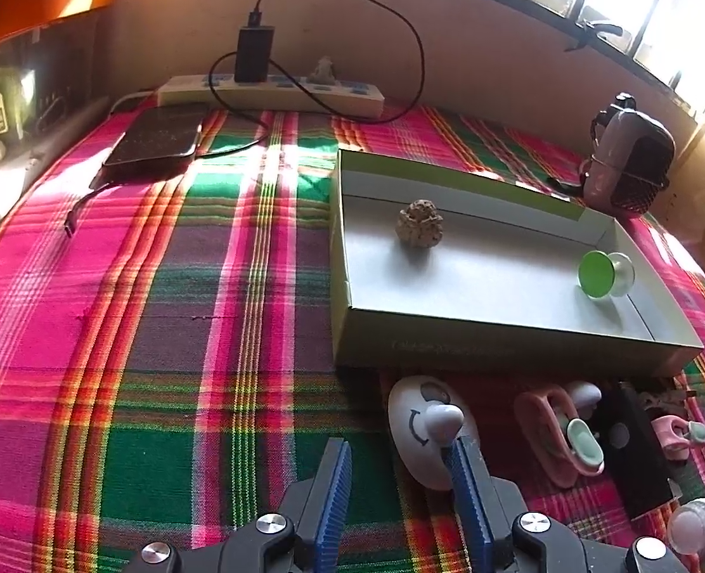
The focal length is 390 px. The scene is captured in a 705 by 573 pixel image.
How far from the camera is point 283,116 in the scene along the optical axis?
38.4 centimetres

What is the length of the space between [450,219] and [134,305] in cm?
21.0

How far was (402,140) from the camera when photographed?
0.38 meters

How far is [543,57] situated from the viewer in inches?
18.73

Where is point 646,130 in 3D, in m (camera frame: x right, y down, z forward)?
(0.302, -0.185, 0.308)

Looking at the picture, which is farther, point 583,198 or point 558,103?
point 558,103

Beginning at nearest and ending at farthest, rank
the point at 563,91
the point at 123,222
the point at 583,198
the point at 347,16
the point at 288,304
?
the point at 288,304 → the point at 123,222 → the point at 583,198 → the point at 347,16 → the point at 563,91

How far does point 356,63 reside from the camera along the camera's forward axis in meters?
0.48

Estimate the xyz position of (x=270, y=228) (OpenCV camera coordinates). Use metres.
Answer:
(-0.049, -0.035, 0.229)

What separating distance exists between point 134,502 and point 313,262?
14.9 cm

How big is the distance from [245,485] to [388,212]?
0.19 metres

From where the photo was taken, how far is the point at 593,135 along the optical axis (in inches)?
16.05

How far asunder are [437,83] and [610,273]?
410 millimetres

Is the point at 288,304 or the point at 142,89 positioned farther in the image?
the point at 142,89

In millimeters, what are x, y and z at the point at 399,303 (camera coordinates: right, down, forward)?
(24, 9, 199)

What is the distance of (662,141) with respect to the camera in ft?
1.04

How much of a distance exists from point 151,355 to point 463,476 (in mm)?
135

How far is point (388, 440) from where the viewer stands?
5.65 inches

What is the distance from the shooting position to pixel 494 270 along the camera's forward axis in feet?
0.78

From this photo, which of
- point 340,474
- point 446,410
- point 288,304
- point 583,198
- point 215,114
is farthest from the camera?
point 583,198

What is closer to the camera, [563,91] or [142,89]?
[142,89]

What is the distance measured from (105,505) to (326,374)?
106 millimetres

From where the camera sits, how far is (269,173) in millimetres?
279
